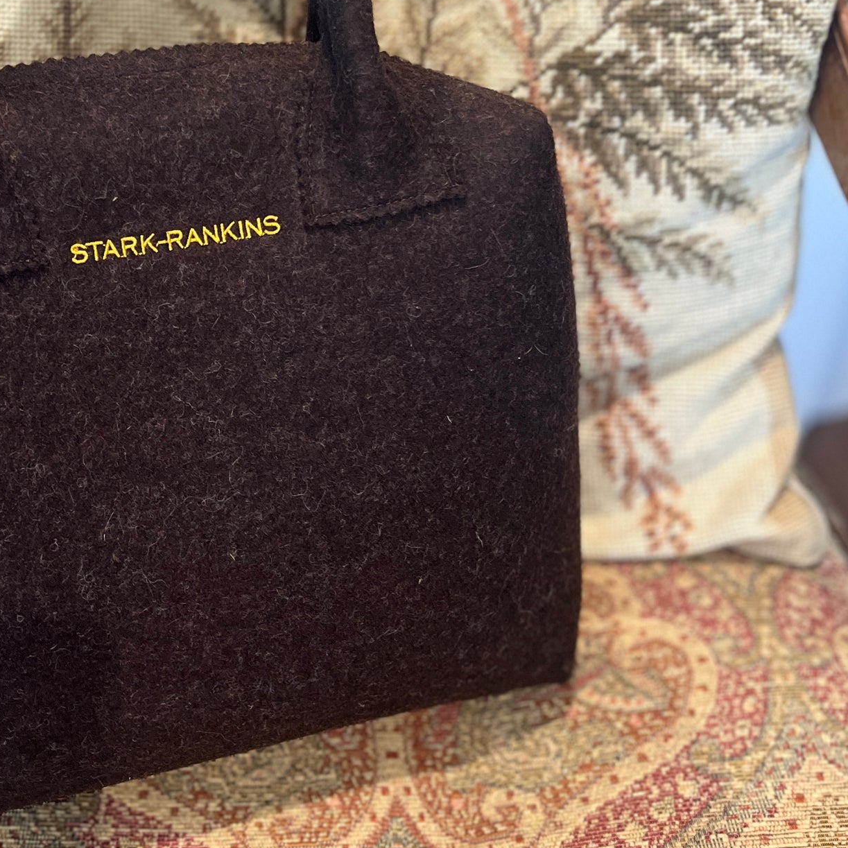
<question>Say the depth of the brown felt handbag. [inches] Tell me briefly.</question>
<answer>Around 23.3 inches.</answer>
<question>length the gold embroidered text please
[inches] Tell me briefly.</question>
<answer>I'd guess 3.0 inches.</answer>
<question>What depth does the camera see the gold embroidered text at, in inches? Tell me briefly.</question>
<answer>That's 23.3 inches.</answer>
<question>Any idea how far the brown felt handbag at (133, 318) is from the gold embroidered text at (173, 240), in inches? Tell me briefly.</question>
<answer>1.2 inches or so.</answer>
